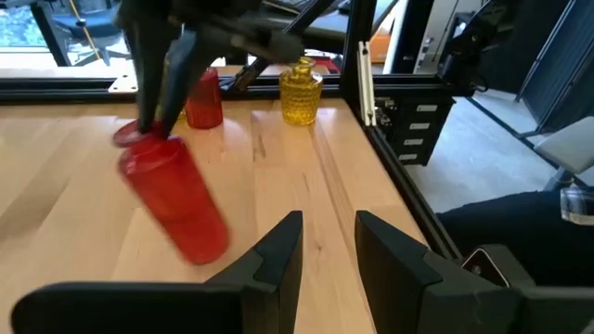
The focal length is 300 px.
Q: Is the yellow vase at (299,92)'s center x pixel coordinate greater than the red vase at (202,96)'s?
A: yes
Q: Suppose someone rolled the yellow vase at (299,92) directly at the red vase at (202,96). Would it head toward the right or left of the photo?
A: left
